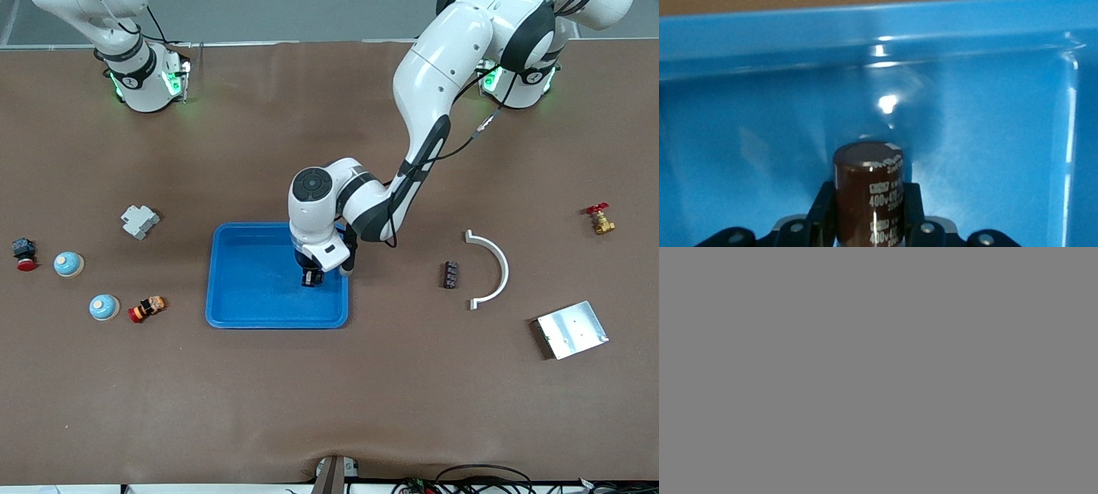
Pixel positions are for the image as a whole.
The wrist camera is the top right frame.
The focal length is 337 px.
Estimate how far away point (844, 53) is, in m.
0.125
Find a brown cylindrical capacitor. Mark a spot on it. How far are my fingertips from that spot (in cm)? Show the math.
Where the fingertips would meet: pixel (870, 215), depth ≈ 16.4 cm
Brown cylindrical capacitor: pixel (868, 192), depth ≈ 12.9 cm
Forward = object depth − fingertip depth = 12.9 − 16.4 = -3.5 cm
Right of the fingertips ≈ 0.2 cm
Down from the fingertips ≈ -2.2 cm
Distance = √(forward² + right² + down²) = √((-3.5)² + 0.2² + (-2.2)²) = 4.1 cm
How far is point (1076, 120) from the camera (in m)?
0.170
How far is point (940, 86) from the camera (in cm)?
15.7
